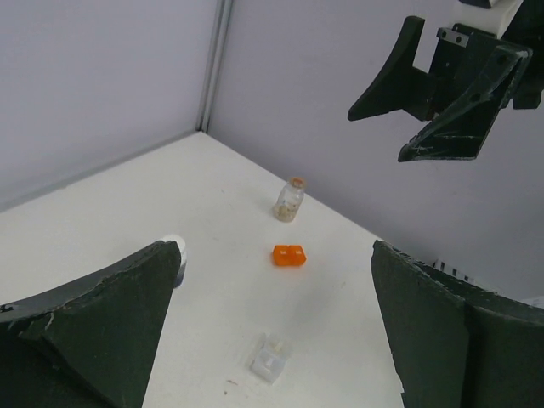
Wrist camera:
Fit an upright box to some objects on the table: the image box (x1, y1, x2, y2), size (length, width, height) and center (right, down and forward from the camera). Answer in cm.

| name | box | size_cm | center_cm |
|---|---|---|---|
| orange plastic object | [273, 245, 307, 267] | [6.1, 3.0, 2.6] | [3.1, 10.3, 64.2] |

